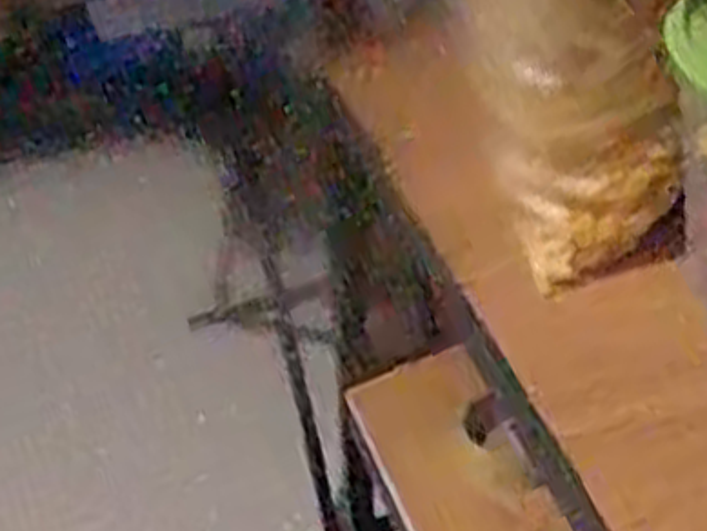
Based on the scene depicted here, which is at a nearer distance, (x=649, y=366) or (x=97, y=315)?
(x=649, y=366)

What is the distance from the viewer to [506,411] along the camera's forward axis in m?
1.027

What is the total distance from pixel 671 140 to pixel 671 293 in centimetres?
9.7

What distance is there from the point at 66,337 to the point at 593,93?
1.289 feet

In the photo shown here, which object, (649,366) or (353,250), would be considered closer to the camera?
(649,366)

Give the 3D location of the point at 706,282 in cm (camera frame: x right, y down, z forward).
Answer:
(21.3, 1.0, 81.1)

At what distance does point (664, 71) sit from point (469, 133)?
13.3 cm

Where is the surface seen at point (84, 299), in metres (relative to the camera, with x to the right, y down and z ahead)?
(-0.182, 0.022, 0.925)

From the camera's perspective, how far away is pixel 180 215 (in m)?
0.915

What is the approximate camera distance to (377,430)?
108.0 centimetres

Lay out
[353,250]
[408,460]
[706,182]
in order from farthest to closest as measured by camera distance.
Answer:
[408,460]
[353,250]
[706,182]

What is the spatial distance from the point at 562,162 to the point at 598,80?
59 mm

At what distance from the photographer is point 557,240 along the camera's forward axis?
34.42 inches

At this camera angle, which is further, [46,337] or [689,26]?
[46,337]

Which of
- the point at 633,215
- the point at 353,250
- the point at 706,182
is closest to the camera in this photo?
the point at 706,182

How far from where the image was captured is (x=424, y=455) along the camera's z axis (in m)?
1.069

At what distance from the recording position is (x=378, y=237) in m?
0.958

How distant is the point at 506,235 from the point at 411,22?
5.94 inches

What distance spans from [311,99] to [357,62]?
0.043 meters

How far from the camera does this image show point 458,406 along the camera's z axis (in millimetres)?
1067

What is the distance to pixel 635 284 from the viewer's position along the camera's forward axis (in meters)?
0.843

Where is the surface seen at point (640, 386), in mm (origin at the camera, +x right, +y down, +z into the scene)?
(175, 73, 823)

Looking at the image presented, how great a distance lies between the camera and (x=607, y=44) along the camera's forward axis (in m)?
0.812
